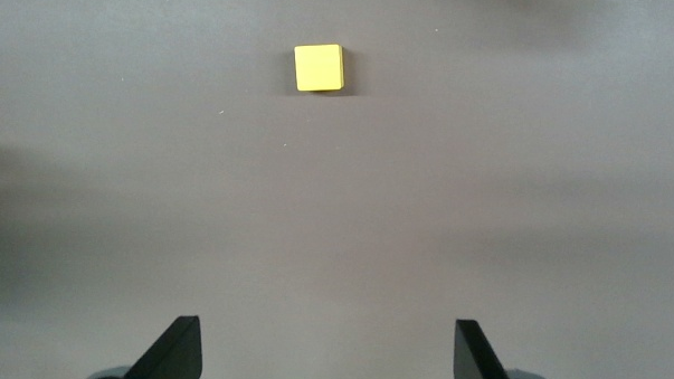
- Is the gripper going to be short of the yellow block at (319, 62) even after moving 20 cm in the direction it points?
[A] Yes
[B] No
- [A]
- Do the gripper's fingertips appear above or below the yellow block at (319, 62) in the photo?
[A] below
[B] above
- [A]
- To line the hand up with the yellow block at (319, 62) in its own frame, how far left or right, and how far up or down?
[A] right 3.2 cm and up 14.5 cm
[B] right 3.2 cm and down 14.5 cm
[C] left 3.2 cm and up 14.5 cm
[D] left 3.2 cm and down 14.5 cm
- [C]
